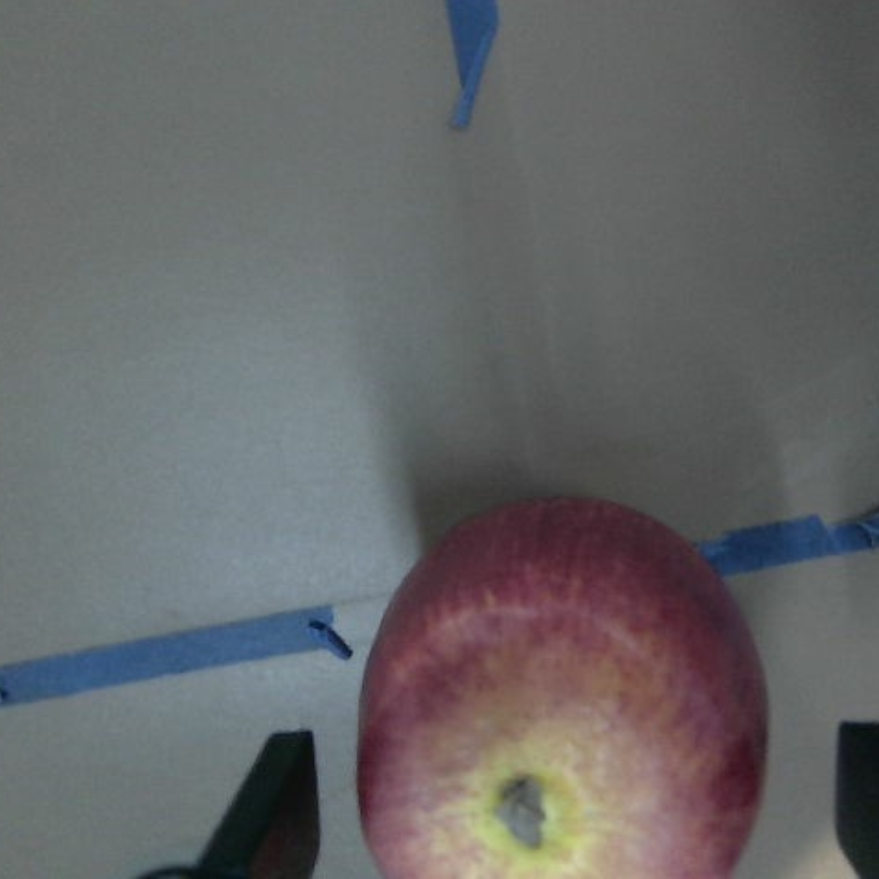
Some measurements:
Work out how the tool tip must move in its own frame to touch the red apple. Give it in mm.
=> 3 to the left, 23 up, 31 back
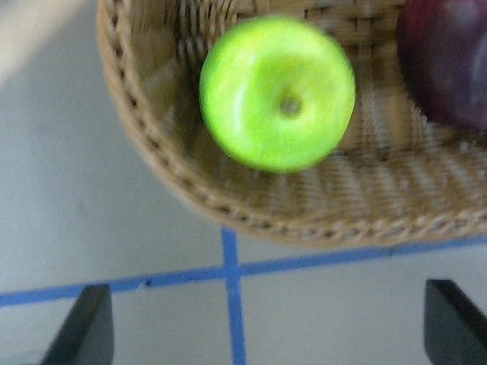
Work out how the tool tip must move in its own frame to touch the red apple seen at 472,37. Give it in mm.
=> 112 to the right, 83 up, 111 forward
